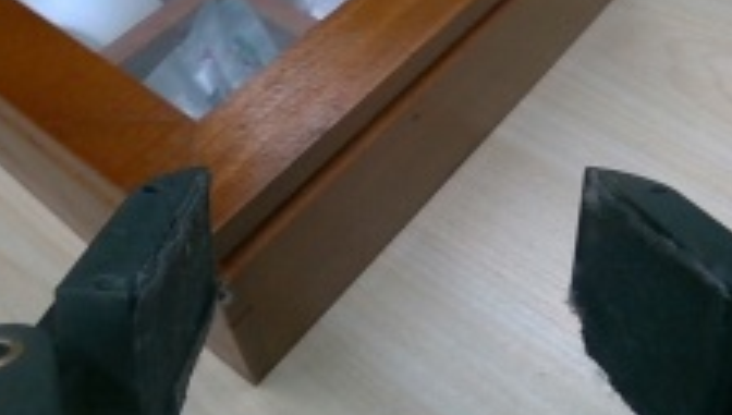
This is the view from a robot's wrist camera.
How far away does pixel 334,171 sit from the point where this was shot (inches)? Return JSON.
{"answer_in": 5.8}
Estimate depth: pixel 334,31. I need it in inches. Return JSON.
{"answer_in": 6.1}
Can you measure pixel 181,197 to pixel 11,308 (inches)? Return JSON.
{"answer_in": 5.0}
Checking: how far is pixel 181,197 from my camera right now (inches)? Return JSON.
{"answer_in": 3.5}
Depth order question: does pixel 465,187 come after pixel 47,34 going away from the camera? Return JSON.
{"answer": true}
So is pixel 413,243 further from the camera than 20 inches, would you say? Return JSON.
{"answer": false}
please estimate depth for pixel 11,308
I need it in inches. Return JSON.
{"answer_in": 7.4}
